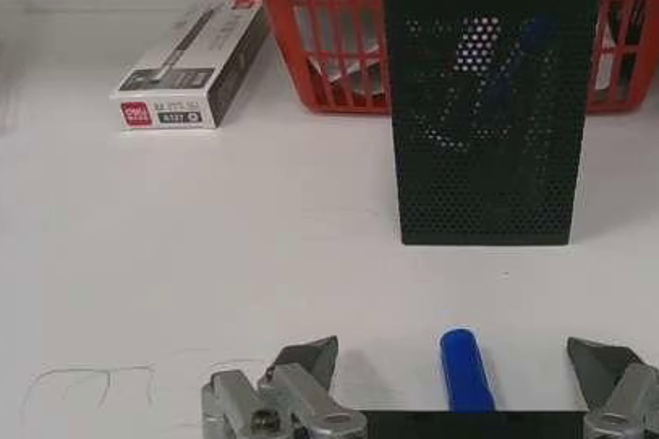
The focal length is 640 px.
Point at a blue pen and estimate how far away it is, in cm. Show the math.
Pixel: (463, 371)
Edges: (444, 375), (484, 367)
Size in the image = √((484 − 444)² + (375 − 367)²) = 41 px
Real size ≈ 1.3 cm
Depth = focal length × real size ÷ size in the image = 640 × 1.3 ÷ 41 = 20.3 cm
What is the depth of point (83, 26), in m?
0.49
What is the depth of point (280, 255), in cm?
27.4
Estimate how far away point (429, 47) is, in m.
0.22
